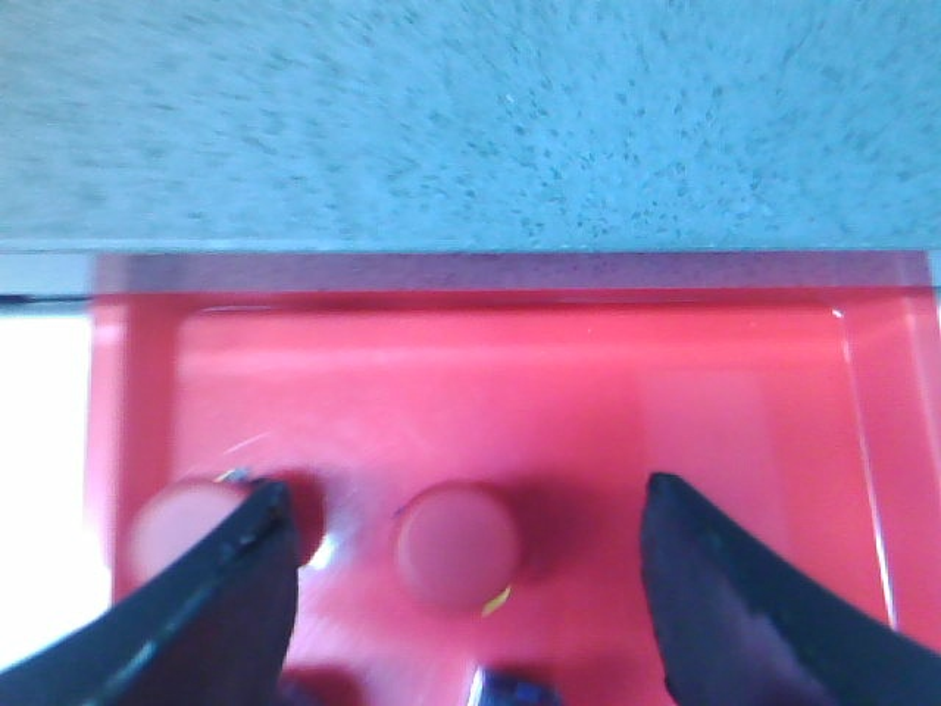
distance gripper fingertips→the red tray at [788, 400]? 23.4 centimeters
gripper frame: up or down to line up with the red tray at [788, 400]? down
